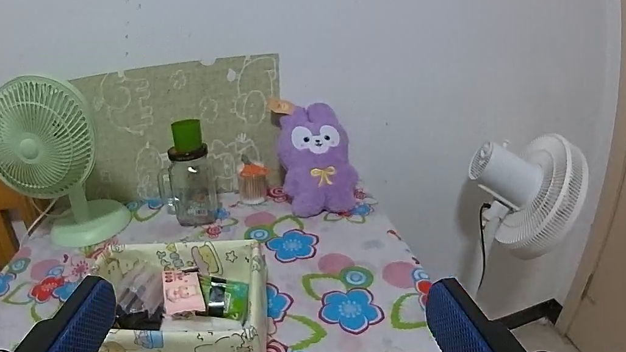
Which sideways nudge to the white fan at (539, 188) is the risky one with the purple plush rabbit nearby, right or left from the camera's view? left
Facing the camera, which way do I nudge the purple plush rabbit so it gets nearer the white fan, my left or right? left
